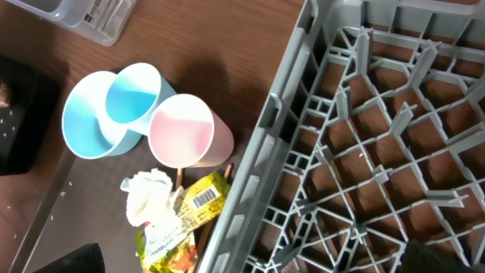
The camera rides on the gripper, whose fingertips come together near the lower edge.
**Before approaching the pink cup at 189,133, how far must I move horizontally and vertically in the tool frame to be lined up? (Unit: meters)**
It's 0.075 meters left and 0.039 meters down in the gripper's frame.

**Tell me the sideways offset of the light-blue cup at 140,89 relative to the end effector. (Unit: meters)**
Probably 0.138 meters left.

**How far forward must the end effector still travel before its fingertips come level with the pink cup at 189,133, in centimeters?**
The pink cup at 189,133 is 24.3 centimeters ahead.

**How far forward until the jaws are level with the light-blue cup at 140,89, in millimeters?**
280 millimeters in the pointing direction.

